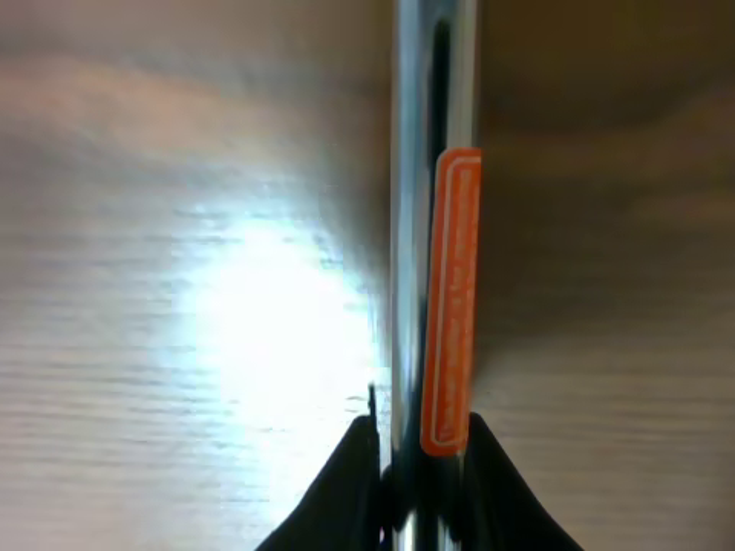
From where this photo was taken, how far away is the spot at pixel 325,185? In cm, please. Leave out the unit.
9.8
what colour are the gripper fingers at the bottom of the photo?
black
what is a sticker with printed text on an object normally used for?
giving information or warnings
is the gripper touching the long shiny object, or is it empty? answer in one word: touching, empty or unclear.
touching
